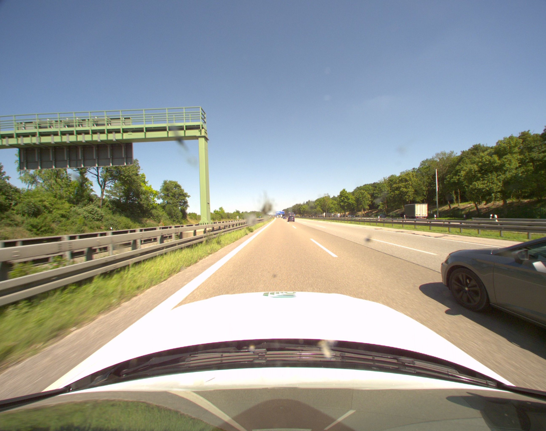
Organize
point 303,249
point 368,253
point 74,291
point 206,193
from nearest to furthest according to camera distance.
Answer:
point 74,291, point 368,253, point 303,249, point 206,193

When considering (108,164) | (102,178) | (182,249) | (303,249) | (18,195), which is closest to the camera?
(182,249)

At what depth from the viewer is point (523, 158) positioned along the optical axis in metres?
33.8

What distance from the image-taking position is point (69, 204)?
29230 millimetres

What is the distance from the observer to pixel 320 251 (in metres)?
8.36

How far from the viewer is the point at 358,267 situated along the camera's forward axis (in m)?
5.74

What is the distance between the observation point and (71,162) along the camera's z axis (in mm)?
14307

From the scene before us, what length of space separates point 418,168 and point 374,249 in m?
89.8

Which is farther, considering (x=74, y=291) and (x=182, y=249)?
(x=182, y=249)

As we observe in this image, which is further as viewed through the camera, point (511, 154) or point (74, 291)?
point (511, 154)

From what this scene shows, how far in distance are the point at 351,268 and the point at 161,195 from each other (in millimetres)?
56304

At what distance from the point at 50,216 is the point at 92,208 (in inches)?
206

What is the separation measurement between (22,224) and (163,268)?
29535 mm

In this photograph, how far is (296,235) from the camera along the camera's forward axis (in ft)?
51.2

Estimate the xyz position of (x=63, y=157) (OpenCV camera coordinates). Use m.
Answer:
(-15.05, -3.96, 14.41)

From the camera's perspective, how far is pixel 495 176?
32452 mm

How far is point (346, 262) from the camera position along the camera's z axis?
637cm

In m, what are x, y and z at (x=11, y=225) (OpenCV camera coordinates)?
(-27.16, 1.13, 20.92)

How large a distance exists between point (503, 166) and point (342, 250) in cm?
4231

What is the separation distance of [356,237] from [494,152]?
38611 millimetres

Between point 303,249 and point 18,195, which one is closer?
point 303,249

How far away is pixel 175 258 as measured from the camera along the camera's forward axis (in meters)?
5.84

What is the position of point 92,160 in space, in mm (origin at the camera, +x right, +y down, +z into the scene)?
(-12936, -3724, 14363)
